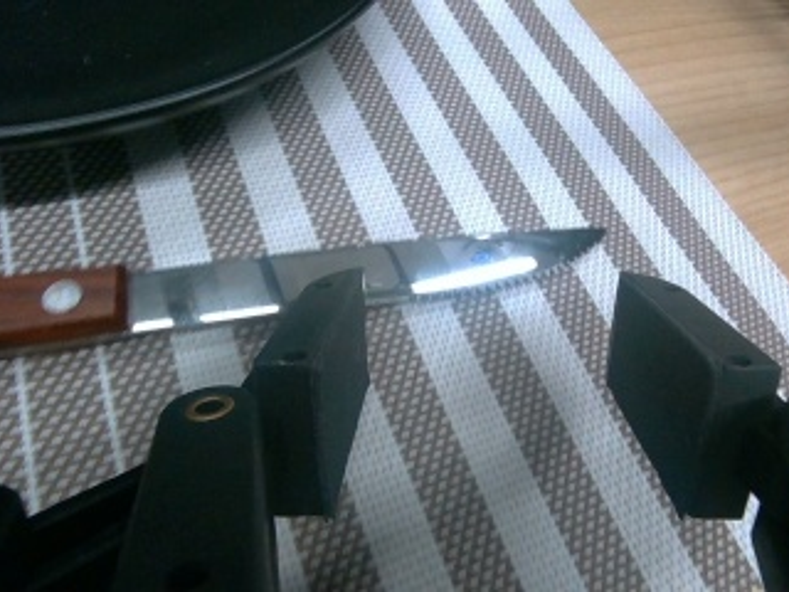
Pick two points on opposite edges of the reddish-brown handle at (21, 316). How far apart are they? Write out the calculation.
Real size ≈ 1.2 cm
Endpoints: (16, 278), (26, 346)
Size in pixels = √((26 − 16)² + (346 − 278)²) = 69 px
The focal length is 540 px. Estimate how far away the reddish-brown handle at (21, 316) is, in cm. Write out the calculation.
Depth = focal length × real size ÷ size in pixels = 540 × 1.2 ÷ 69 = 9.4 cm
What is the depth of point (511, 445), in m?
0.107
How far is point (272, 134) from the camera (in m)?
0.133
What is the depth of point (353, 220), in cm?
12.5
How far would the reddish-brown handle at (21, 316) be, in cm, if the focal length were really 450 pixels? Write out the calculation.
Depth = focal length × real size ÷ size in pixels = 450 × 1.2 ÷ 69 = 7.8 cm
